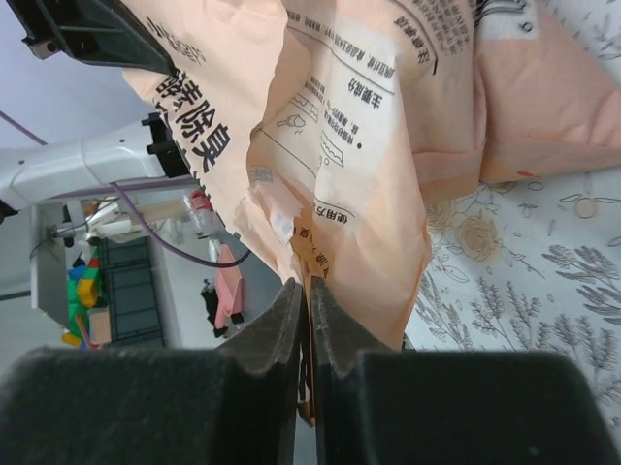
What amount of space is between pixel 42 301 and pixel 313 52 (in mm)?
889

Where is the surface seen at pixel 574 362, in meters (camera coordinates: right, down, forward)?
(0.129, 0.062, 0.184)

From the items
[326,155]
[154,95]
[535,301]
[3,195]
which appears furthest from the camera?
[3,195]

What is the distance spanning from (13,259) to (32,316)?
1.723ft

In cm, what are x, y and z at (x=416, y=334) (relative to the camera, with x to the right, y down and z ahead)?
(8.2, 7.6, 29.5)

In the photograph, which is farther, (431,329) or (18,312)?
(18,312)

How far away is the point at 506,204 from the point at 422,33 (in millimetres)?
118

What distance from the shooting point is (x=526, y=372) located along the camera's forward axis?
1.32 inches

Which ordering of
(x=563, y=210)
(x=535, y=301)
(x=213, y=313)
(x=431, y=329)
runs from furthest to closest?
(x=213, y=313) → (x=431, y=329) → (x=535, y=301) → (x=563, y=210)

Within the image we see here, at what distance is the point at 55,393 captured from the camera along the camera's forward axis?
0.032 metres

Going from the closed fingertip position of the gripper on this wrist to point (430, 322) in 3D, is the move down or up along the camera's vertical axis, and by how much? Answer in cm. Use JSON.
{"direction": "down", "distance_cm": 4.3}

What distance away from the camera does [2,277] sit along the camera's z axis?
2.751 m

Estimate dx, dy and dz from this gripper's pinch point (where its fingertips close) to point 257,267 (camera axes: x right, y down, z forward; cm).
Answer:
(-9.6, 3.8, 55.0)

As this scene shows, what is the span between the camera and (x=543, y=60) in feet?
0.467

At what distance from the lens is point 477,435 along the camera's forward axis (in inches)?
1.19

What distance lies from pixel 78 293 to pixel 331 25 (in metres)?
2.761

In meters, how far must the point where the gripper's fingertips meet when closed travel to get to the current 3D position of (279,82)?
0.081

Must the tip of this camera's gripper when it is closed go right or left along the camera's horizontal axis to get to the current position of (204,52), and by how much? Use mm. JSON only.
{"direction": "left", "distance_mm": 47}

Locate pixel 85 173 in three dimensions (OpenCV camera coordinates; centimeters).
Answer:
(-28.9, -8.1, 48.6)

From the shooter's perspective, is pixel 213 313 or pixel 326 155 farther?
pixel 213 313

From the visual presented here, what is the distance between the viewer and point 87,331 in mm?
2319

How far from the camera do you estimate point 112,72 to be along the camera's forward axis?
2.373 ft

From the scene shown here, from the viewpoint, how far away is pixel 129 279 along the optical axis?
2.616 m

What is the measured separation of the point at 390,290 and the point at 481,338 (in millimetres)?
130

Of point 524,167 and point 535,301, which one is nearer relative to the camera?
point 524,167

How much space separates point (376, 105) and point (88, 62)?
23.4cm

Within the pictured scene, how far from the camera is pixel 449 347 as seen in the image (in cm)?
26.3
